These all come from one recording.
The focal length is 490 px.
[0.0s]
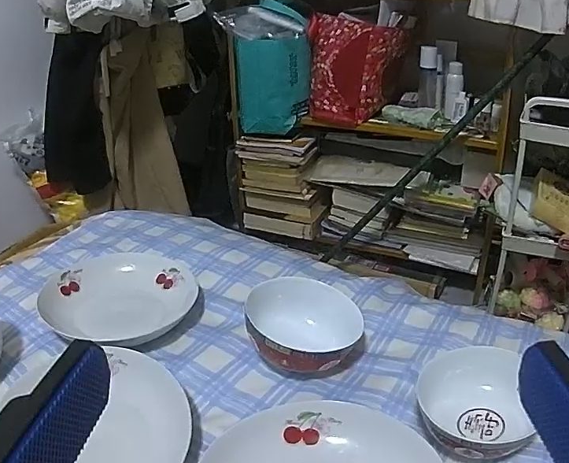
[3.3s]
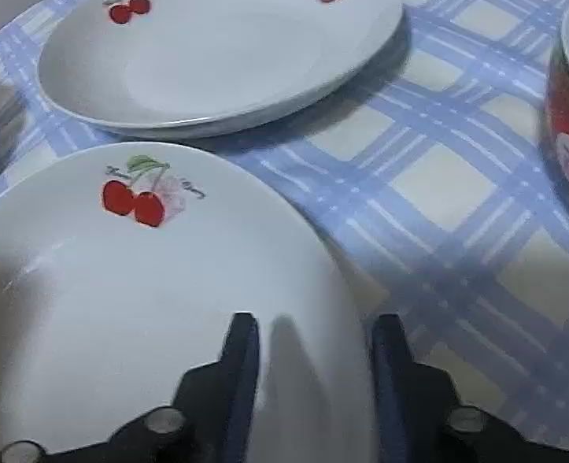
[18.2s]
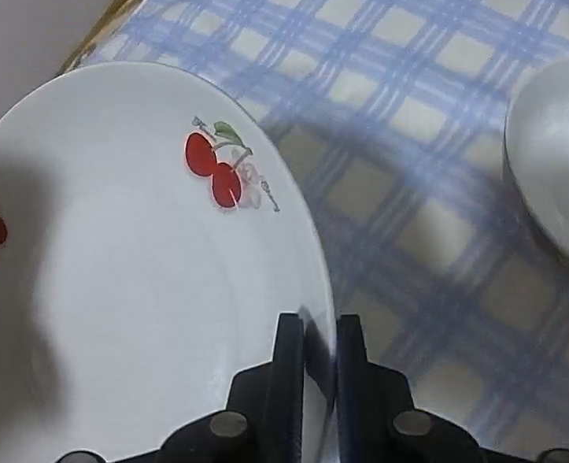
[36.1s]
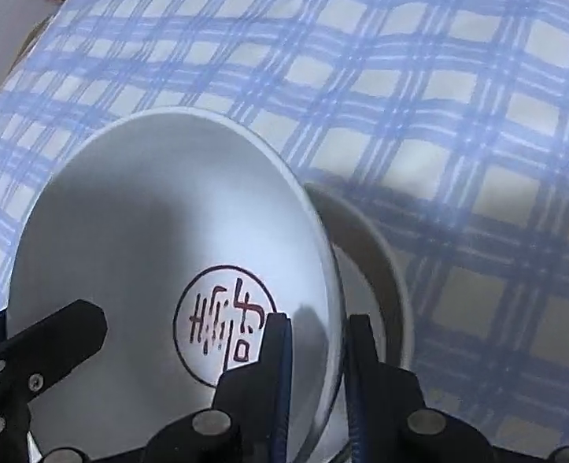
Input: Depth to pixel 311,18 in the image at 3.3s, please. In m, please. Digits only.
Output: 0.249
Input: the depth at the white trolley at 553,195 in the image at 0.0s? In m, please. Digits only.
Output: 0.845
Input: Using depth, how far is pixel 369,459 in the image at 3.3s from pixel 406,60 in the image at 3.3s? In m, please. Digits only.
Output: 0.176
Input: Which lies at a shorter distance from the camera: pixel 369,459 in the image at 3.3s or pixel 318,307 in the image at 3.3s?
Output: pixel 369,459 in the image at 3.3s
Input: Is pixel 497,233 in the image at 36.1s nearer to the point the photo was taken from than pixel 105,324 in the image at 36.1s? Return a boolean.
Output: False
